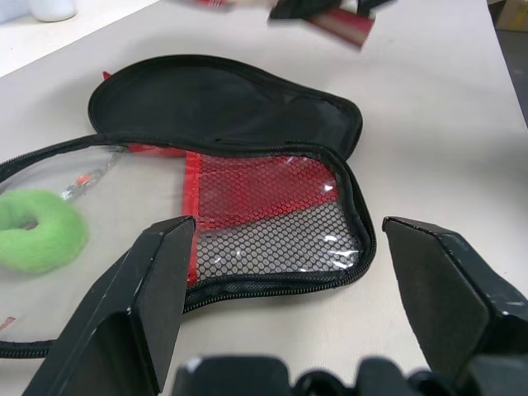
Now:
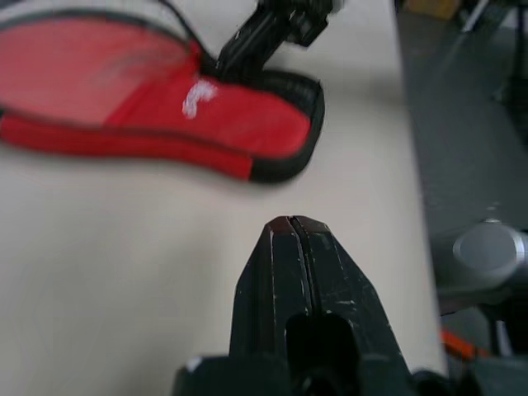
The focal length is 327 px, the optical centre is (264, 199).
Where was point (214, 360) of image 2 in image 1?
on the gripper
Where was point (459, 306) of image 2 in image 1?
out of view
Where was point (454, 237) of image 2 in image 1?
out of view
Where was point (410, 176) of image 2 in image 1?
out of view
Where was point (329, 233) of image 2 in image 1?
on the gripper
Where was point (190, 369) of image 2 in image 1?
on the gripper
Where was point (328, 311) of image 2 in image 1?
on the gripper
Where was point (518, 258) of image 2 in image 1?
out of view
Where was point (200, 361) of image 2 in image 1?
on the gripper
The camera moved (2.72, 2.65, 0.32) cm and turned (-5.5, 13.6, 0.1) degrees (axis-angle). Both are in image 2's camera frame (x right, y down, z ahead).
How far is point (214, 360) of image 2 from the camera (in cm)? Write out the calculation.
Same point in image 1: it moves with the camera, so can't triangulate
Depth by eye ≈ 5.1 cm
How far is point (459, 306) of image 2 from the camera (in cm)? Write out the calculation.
Same point in image 1: out of view, so can't triangulate
Depth by eye ≈ 37.6 cm
